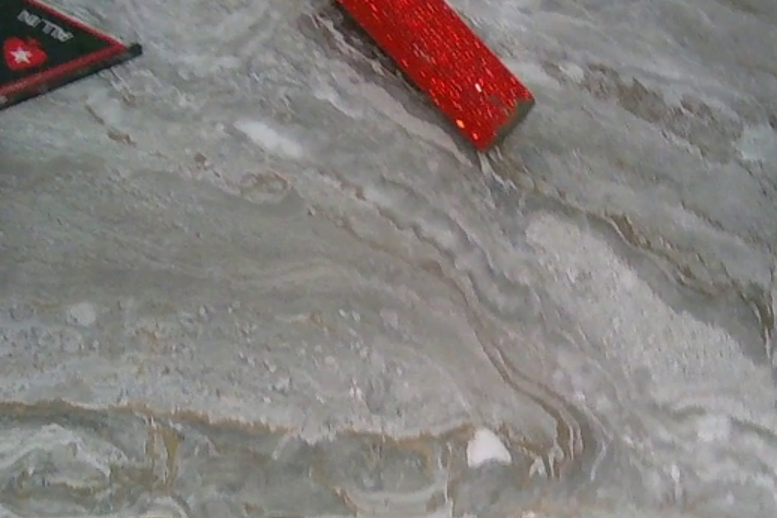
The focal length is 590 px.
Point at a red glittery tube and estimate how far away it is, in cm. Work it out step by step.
Position in the image: (390, 0)
Edges: (396, 62), (451, 9)
Apparent span = √((451 − 396)² + (62 − 9)²) = 76 px
Physical span ≈ 3.7 cm
Depth = focal length × physical span / apparent span = 590 × 3.7 / 76 = 28.7 cm
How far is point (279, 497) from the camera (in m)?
0.240
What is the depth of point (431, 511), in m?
0.258
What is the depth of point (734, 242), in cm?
36.2
